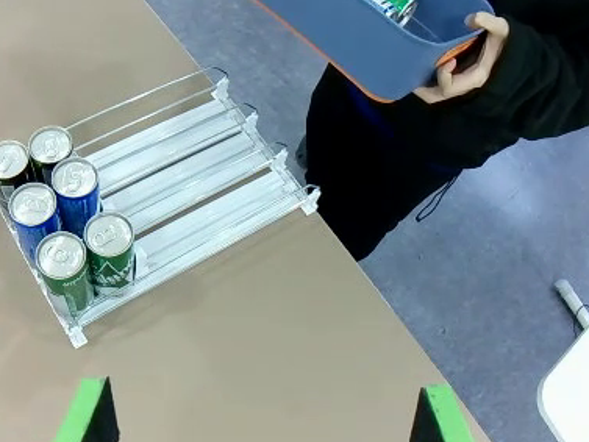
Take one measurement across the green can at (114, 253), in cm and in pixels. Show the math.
Real size ~ 4.6 cm
Endpoints: (89, 253), (133, 253)
Size in pixels = 133 - 89 = 44 px
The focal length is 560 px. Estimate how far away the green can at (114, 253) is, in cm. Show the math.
Depth = focal length * real size / size in pixels = 560 * 4.6 / 44 = 58.5 cm
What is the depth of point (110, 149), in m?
0.765
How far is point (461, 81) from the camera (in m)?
0.584
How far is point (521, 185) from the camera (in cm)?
211.3
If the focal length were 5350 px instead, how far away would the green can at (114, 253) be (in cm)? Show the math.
Depth = focal length * real size / size in pixels = 5350 * 4.6 / 44 = 559.3 cm
